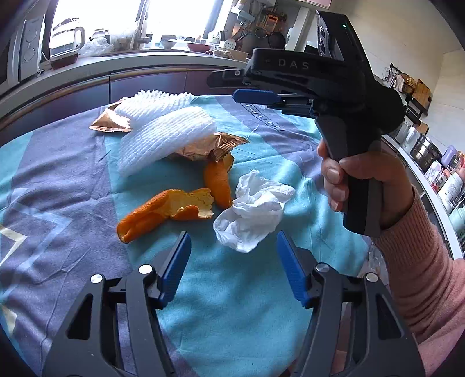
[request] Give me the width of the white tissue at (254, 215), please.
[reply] 46 millimeters
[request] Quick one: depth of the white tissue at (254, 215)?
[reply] 152 millimeters
